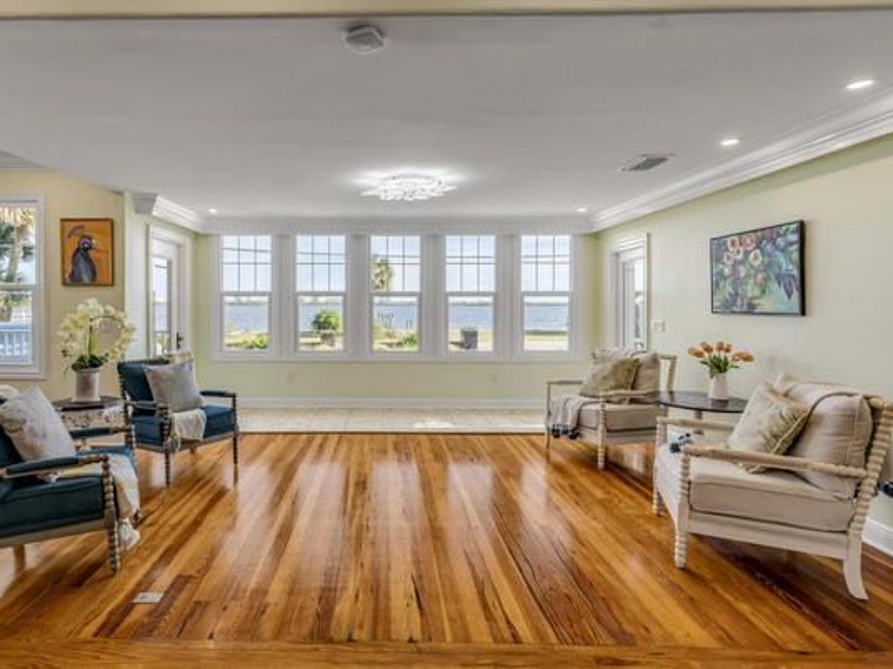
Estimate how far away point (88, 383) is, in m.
3.762
